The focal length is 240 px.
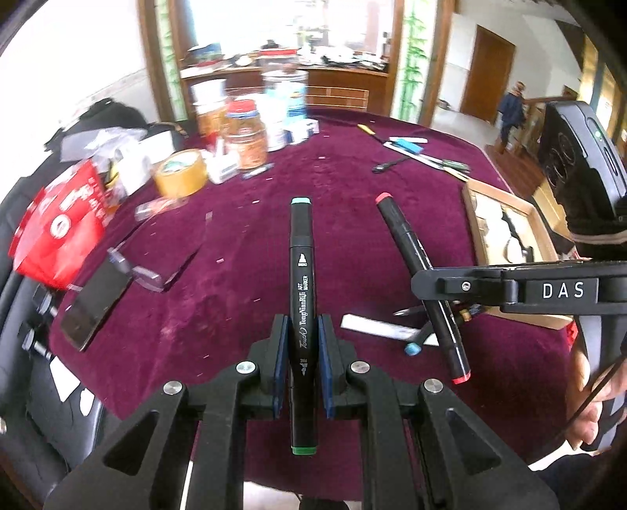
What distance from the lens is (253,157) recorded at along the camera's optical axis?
42.7cm

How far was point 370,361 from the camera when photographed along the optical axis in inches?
9.33

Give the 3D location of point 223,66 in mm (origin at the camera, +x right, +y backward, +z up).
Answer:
(-453, -1028, 1112)

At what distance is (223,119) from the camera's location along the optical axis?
1.289 ft

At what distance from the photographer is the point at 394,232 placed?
161mm

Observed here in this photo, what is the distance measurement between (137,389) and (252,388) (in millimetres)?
236

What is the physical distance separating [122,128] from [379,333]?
1.361 meters

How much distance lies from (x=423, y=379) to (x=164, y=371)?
0.949ft

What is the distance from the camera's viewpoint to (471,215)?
36.2 centimetres

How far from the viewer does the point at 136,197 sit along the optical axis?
0.399 metres

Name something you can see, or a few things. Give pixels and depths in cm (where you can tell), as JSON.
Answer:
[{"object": "wooden tray", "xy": [474, 220], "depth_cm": 34.4}, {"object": "red packet", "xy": [59, 228]}, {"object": "desk", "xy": [243, 275], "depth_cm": 30.4}, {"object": "dark phone", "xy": [96, 298], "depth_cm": 25.7}, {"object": "black green-capped marker", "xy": [301, 290], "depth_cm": 12.2}]

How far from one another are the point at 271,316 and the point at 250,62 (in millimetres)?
1406

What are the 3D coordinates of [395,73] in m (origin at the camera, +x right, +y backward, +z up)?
(0.489, -0.910, 0.951)

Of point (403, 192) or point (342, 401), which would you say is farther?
point (403, 192)

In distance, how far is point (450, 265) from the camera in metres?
0.315

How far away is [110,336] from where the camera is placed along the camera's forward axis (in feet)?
0.775

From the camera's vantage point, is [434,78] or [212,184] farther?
[434,78]

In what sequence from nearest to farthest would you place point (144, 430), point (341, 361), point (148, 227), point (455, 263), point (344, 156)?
point (144, 430) → point (341, 361) → point (455, 263) → point (148, 227) → point (344, 156)
